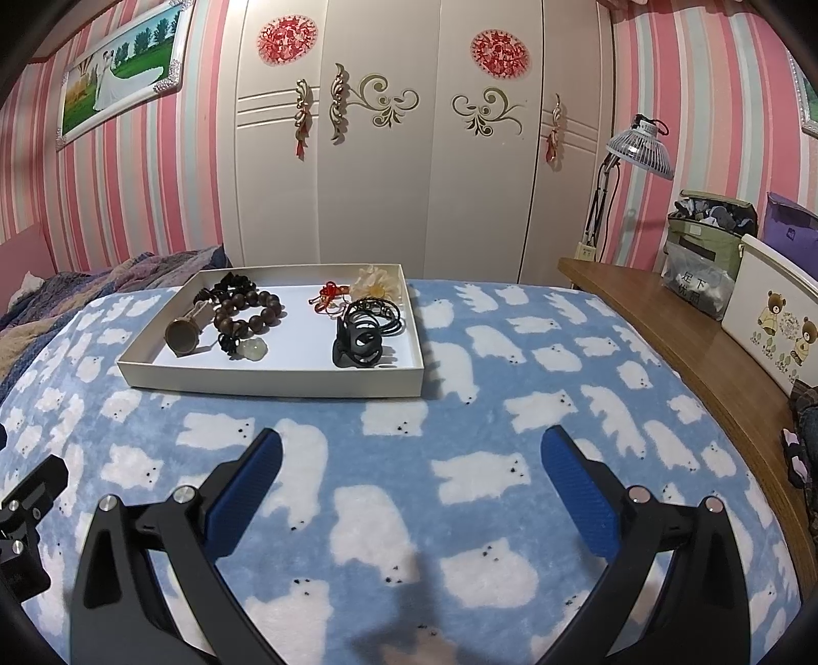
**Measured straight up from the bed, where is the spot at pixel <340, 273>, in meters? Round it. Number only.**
0.02

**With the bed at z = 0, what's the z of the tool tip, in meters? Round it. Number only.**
0.10

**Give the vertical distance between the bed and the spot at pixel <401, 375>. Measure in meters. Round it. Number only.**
0.03

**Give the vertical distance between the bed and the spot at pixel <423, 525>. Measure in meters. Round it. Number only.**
0.00

